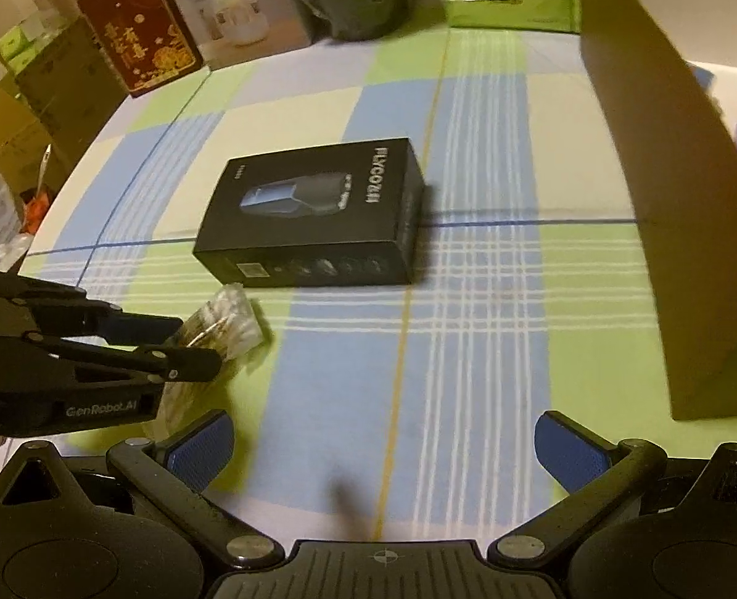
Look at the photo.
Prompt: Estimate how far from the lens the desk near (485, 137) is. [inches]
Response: 12.5 in.

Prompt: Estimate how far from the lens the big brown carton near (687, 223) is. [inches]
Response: 6.5 in.

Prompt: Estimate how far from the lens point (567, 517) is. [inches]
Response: 2.5 in.

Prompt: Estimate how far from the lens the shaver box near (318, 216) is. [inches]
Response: 9.9 in.

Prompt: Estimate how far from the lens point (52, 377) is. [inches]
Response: 5.5 in.

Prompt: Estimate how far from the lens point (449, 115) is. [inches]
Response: 13.4 in.

